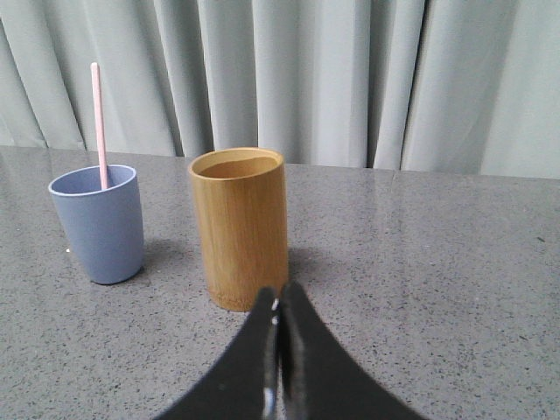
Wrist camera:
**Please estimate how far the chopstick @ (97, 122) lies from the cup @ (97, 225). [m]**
around 0.114 metres

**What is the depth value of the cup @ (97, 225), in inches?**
around 15.4 inches

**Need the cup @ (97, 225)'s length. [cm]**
around 12.0 centimetres

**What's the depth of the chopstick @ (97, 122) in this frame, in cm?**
around 44.1 centimetres

